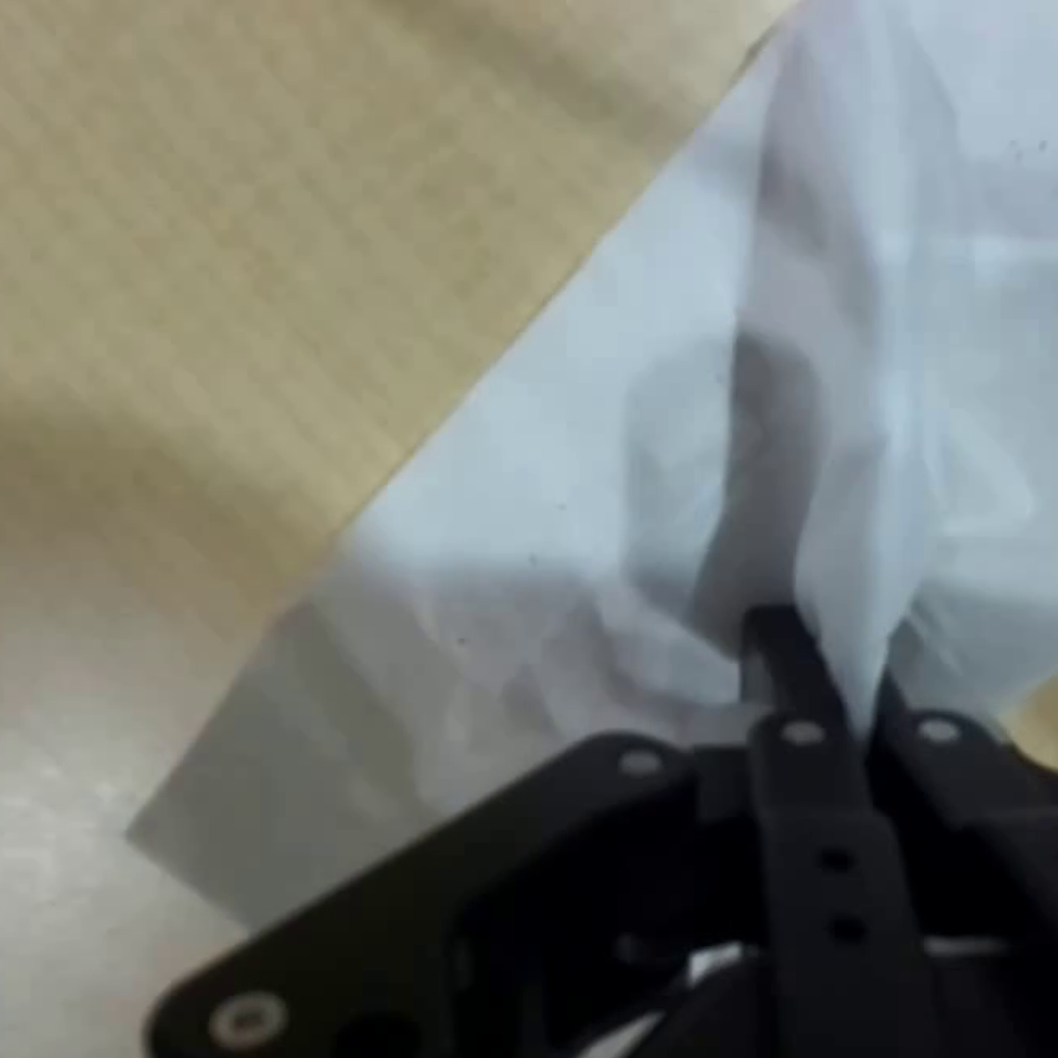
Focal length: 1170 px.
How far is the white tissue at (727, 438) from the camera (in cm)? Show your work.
Actual span ~ 8.7 cm
Edge pixels: (559, 294), (1024, 693)
Span in pixels = sqrt((1024 - 559)**2 + (693 - 294)**2) = 613 px
Depth = focal length * actual span / span in pixels = 1170 * 8.7 / 613 = 16.6 cm
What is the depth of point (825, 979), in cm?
8.3
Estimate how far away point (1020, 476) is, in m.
0.163
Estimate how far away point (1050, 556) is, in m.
0.164
